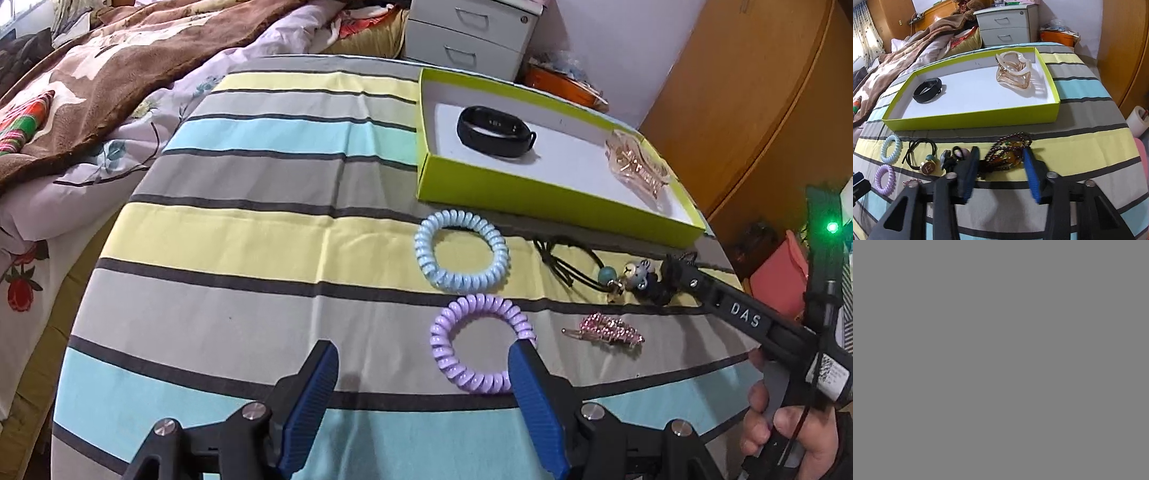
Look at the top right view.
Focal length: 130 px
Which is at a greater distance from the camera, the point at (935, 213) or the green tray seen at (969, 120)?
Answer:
The green tray seen at (969, 120).
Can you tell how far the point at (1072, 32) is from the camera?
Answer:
Approx. 84.3 centimeters.
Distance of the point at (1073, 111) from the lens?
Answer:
Approx. 14.9 centimeters.
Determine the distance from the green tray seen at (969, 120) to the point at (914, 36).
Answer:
Approx. 190.5 centimeters.
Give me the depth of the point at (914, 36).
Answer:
Approx. 120.5 centimeters.
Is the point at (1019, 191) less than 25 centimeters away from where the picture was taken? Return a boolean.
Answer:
True
